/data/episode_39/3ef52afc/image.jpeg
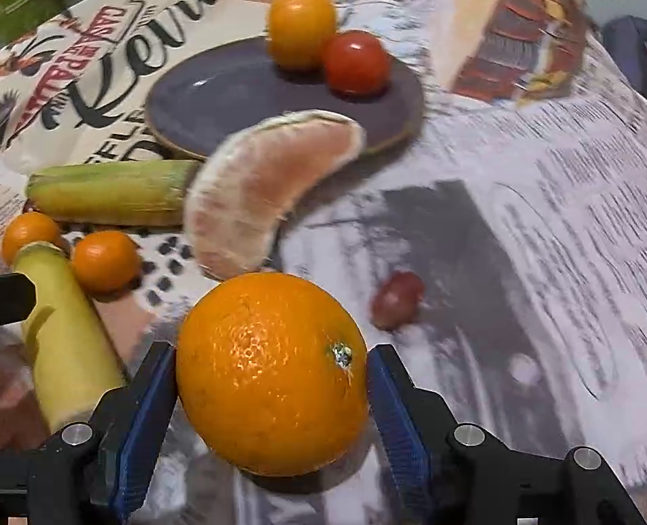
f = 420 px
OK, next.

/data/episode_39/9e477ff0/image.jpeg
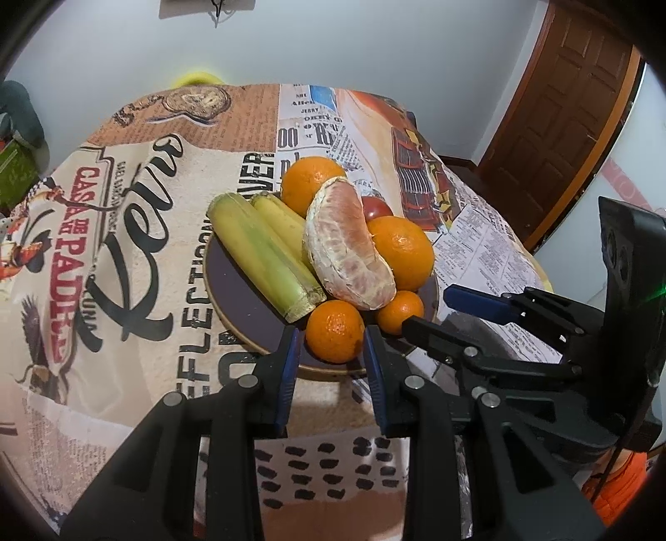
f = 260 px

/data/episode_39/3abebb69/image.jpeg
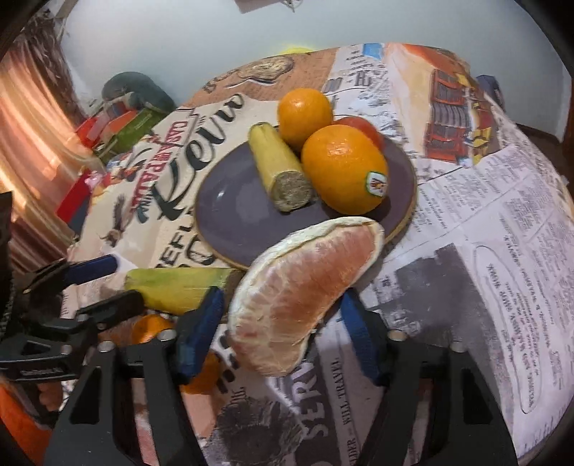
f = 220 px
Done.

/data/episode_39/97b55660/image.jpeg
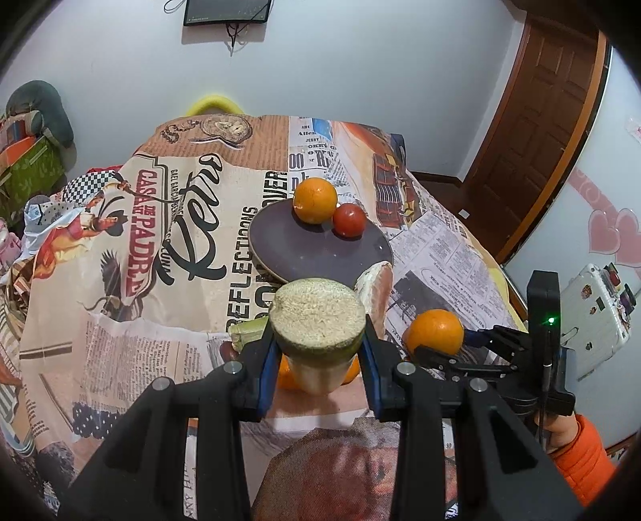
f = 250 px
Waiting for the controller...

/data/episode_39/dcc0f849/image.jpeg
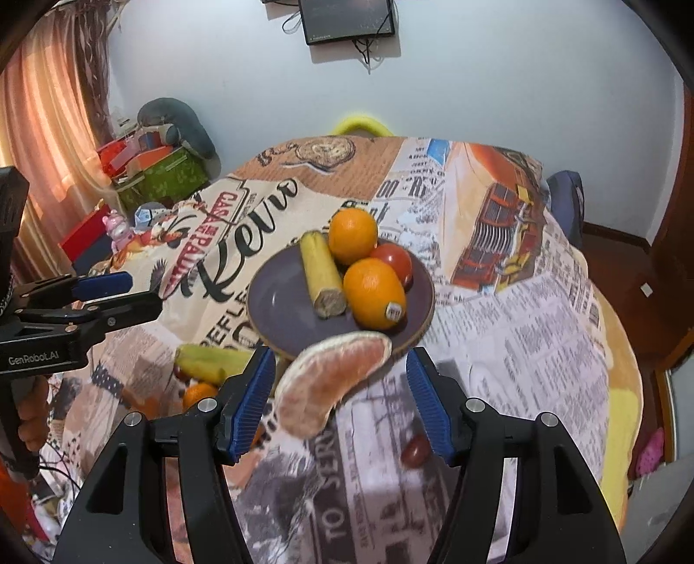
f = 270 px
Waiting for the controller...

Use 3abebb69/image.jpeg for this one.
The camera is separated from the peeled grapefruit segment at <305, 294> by 10 centimeters.
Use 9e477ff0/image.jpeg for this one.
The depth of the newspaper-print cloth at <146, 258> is 18 centimeters.
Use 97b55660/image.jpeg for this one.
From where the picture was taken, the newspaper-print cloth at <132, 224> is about 26 centimeters away.
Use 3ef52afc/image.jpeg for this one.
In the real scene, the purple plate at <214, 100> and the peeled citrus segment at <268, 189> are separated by 13 centimeters, point to point.
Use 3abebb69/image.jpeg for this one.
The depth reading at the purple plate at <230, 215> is 18 centimeters.
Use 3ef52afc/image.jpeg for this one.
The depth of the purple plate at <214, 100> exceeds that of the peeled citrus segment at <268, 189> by 9 centimeters.
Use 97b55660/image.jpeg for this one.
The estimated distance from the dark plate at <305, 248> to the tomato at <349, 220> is 7 centimeters.
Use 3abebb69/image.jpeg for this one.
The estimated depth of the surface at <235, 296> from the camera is 11 centimeters.
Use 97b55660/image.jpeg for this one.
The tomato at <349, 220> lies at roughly 34 centimeters from the camera.
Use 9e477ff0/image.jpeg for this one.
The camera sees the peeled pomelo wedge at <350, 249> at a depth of 16 centimeters.
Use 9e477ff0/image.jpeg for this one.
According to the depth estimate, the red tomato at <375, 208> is 22 centimeters from the camera.
